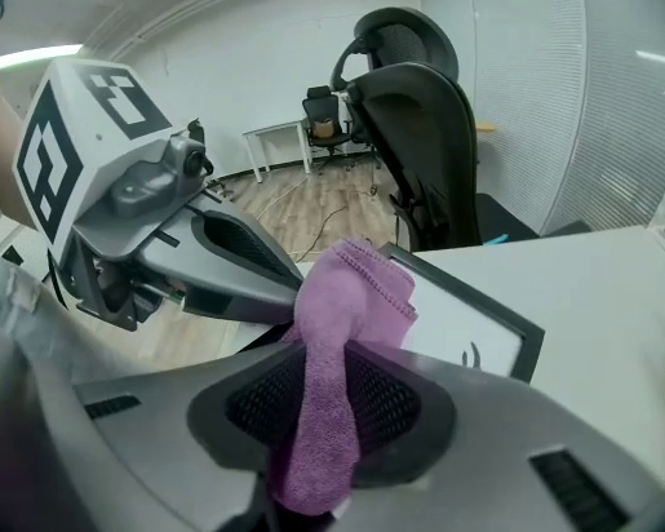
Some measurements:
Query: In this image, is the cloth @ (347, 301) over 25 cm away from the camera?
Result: No.
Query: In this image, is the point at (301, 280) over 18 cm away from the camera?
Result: No.
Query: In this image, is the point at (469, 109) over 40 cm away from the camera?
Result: No.
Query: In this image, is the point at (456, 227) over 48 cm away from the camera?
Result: No.
